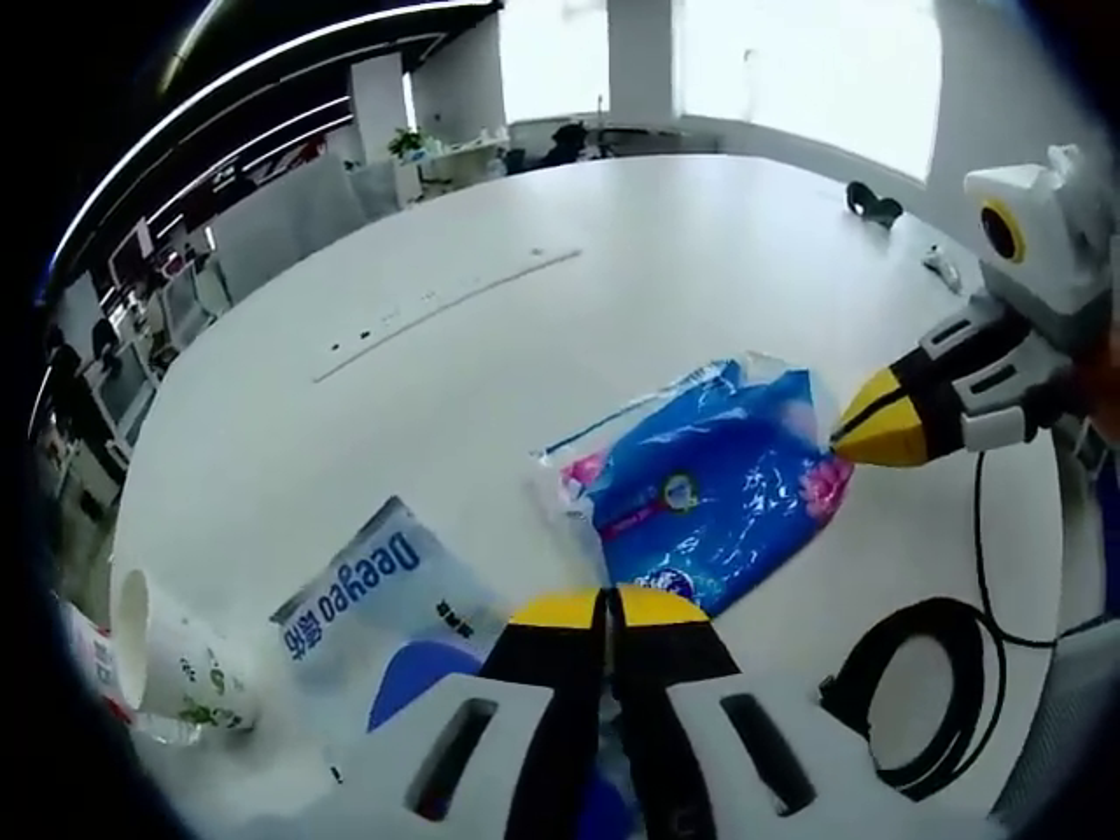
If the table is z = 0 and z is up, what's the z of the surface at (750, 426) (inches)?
1.1 in
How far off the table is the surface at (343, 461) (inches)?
0.0 in
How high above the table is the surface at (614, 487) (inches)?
1.0 in
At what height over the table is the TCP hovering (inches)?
0.9 in
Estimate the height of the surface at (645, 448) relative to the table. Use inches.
1.2 in
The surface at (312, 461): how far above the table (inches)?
0.0 in
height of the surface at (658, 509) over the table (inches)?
0.6 in
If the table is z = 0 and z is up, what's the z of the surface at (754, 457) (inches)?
0.8 in
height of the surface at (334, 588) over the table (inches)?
0.8 in
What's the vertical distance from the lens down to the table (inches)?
5.9 in
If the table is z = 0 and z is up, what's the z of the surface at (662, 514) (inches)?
0.6 in
